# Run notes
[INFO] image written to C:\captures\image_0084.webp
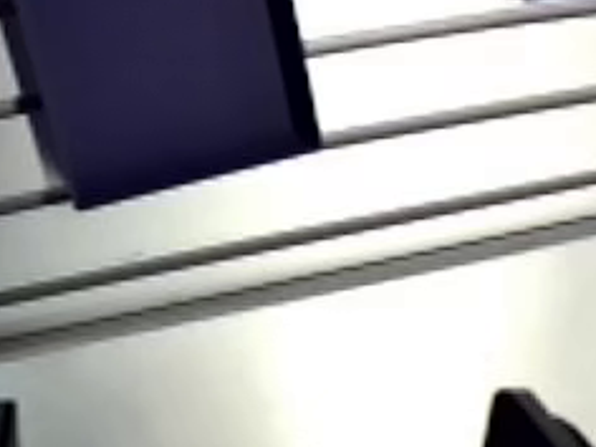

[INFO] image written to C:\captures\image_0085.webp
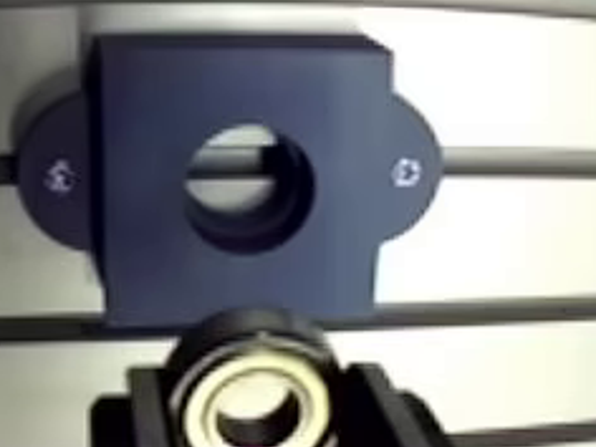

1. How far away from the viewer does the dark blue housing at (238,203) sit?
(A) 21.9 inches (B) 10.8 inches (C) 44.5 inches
(B) 10.8 inches
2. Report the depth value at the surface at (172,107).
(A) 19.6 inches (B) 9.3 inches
(B) 9.3 inches
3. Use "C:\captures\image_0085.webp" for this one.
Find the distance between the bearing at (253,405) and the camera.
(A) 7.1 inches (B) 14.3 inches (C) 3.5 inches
(A) 7.1 inches
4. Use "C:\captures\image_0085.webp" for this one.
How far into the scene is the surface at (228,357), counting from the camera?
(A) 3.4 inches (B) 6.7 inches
(B) 6.7 inches
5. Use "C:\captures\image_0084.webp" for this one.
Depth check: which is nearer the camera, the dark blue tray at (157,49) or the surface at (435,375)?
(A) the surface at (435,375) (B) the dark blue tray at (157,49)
(B) the dark blue tray at (157,49)
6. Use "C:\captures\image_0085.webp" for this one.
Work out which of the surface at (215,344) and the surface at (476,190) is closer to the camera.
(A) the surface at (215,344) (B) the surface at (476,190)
(A) the surface at (215,344)
